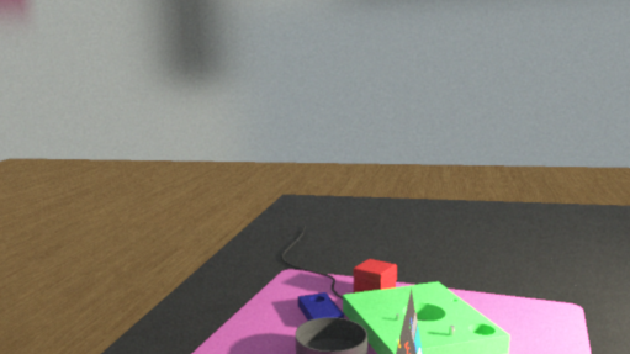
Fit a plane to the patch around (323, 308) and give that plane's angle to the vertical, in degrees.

Around 88 degrees.

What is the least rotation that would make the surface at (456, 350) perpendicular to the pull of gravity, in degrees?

Around 89 degrees.

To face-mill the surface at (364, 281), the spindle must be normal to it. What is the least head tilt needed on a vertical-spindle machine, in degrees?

Around 90 degrees.

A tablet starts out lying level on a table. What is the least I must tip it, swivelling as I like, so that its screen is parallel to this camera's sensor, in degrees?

Around 78 degrees.

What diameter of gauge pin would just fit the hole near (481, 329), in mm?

Around 26 millimeters.

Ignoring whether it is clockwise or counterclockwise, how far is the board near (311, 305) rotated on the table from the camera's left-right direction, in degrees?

Around 72 degrees.

